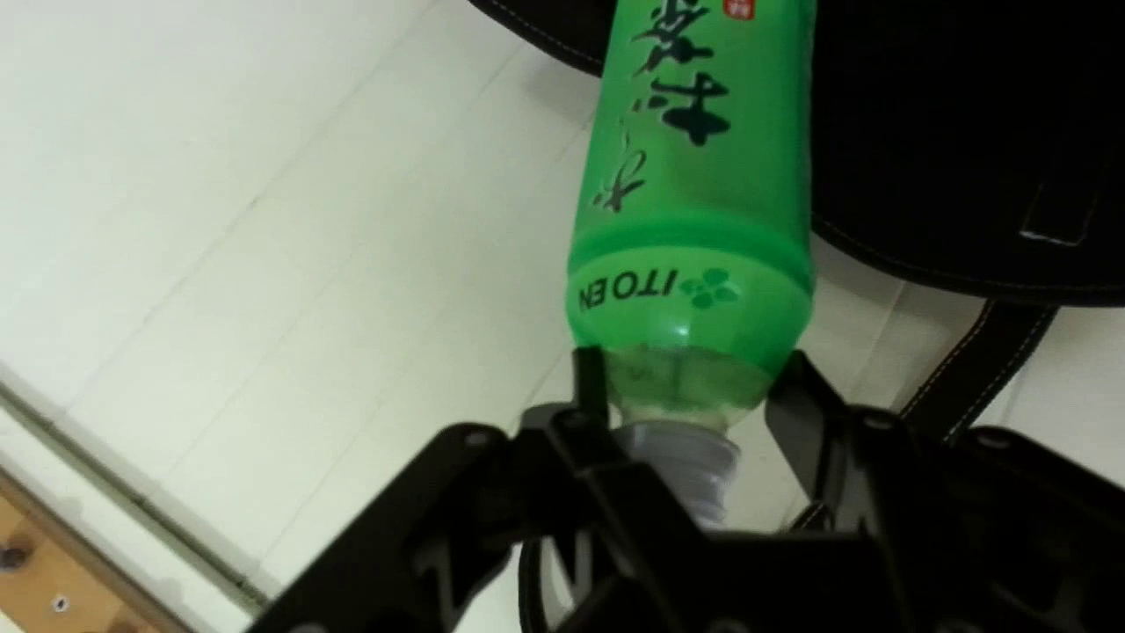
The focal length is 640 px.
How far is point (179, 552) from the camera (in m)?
0.381
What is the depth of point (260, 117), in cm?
48.4
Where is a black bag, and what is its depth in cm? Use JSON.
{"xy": [970, 95], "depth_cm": 37.3}
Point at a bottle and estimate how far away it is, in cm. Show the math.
Location: (689, 269)
Endpoints: (569, 263), (811, 263)
Size in pixels = 811 - 569 = 242 px
Actual size: about 6.0 cm
Depth = focal length * actual size / size in pixels = 640 * 6.0 / 242 = 15.9 cm
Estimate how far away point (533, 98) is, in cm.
49.2
